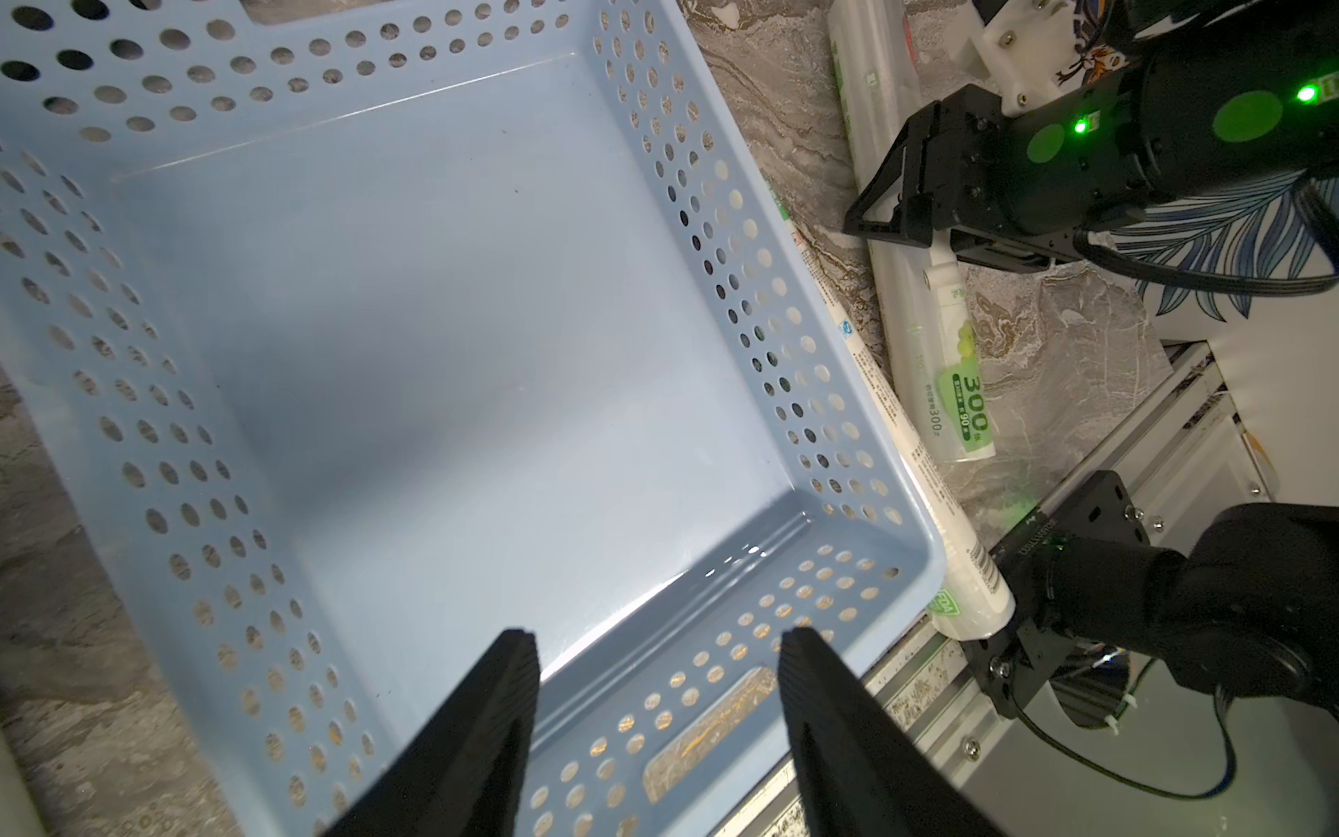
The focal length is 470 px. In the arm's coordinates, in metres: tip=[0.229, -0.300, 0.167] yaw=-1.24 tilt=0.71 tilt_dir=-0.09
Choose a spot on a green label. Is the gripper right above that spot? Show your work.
Green label: at (959, 379)
Spot straight below the gripper: (561, 556)
Offset right in the picture ≈ 0.242 m
Offset up in the picture ≈ 0.094 m
Picture right, in the arm's axes = (cos(yaw), sin(yaw)) = (cos(-1.24), sin(-1.24)) = (0.325, -0.946)
Picture up, in the arm's axes = (-sin(yaw), cos(yaw)) = (0.946, 0.325)
Move = offset right × picture right + offset up × picture up = 0.242 × (0.325, -0.946) + 0.094 × (0.946, 0.325) = (0.168, -0.198) m
Goal = tip + move = (0.229, -0.300) + (0.168, -0.198) = (0.397, -0.498) m
Distance to move = √(0.168² + (-0.198)²) = 0.260 m
Lined up (within 0.02 m)? 0.260 ≥ 0.02, so no
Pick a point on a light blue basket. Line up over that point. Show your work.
Light blue basket: at (429, 367)
Spot straight below the gripper: (561, 556)
Offset right in the picture ≈ -0.067 m
Offset up in the picture ≈ 0.086 m
Picture right, in the arm's axes = (cos(yaw), sin(yaw)) = (cos(-1.24), sin(-1.24)) = (0.325, -0.946)
Picture up, in the arm's axes = (-sin(yaw), cos(yaw)) = (0.946, 0.325)
Move = offset right × picture right + offset up × picture up = -0.067 × (0.325, -0.946) + 0.086 × (0.946, 0.325) = (0.060, 0.091) m
Goal = tip + move = (0.229, -0.300) + (0.060, 0.091) = (0.289, -0.209) m
Distance to move = √(0.060² + 0.091²) = 0.109 m
Lined up before moving (within 0.02 m)? 0.109 ≥ 0.02, so no
